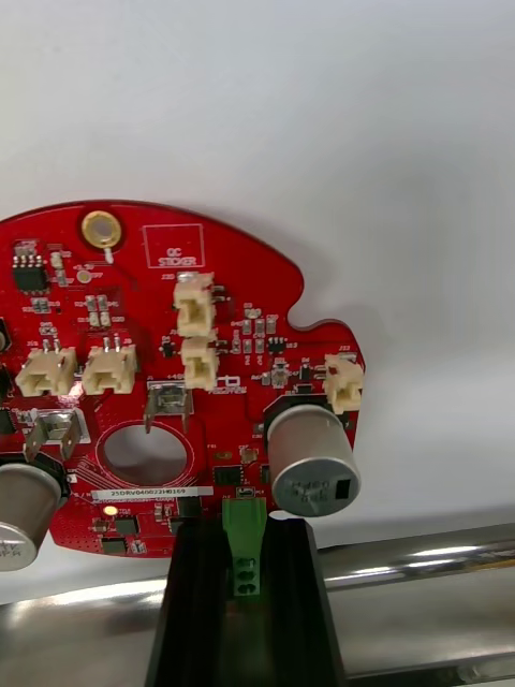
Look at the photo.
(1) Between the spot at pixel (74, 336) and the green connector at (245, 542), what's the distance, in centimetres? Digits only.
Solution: 5.8
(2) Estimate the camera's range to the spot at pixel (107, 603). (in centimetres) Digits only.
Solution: 12.3
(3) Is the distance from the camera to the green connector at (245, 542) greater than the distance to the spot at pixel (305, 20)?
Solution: Yes.
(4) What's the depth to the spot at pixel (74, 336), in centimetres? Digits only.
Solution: 7.8
